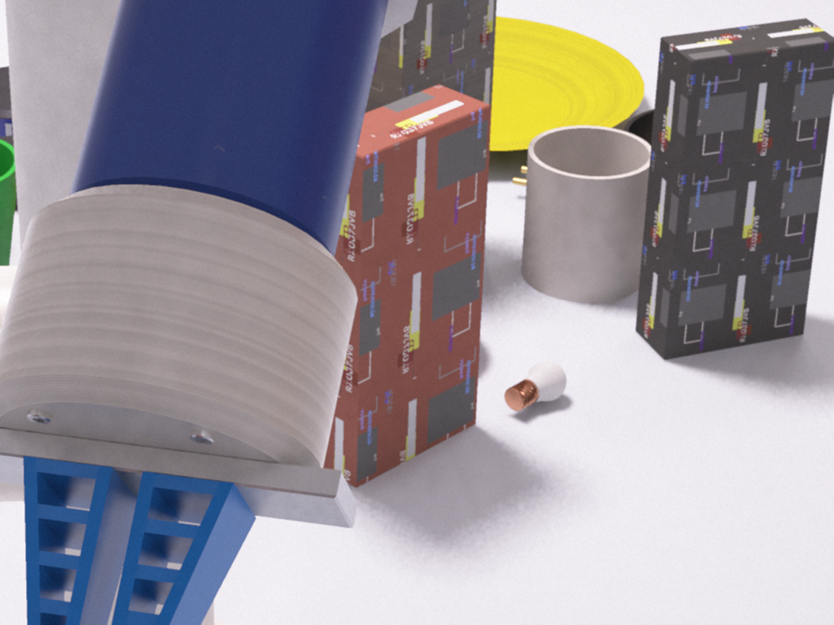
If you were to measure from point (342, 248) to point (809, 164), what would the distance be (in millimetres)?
306

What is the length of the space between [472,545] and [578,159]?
34.3 cm

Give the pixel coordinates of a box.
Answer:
(734, 185)

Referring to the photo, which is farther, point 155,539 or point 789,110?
point 789,110

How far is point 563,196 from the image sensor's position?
1.362 m

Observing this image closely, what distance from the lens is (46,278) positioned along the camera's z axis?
1.532 feet

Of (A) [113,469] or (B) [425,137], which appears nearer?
(A) [113,469]

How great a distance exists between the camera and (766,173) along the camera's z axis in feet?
4.257

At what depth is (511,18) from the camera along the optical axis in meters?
1.729

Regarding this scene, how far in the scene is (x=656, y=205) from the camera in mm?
1309

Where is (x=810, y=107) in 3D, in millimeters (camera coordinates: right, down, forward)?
(218, -114, 1288)

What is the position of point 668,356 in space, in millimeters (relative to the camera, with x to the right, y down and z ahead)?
(144, 25, 1331)

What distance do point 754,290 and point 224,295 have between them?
90.5 centimetres

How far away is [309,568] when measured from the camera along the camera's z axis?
1.142 metres

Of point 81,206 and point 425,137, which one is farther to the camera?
point 425,137

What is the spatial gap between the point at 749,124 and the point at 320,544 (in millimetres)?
339

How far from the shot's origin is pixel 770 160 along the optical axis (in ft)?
4.246

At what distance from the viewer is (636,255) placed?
1391 millimetres

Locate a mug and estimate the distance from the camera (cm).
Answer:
[585, 213], 136.2 cm
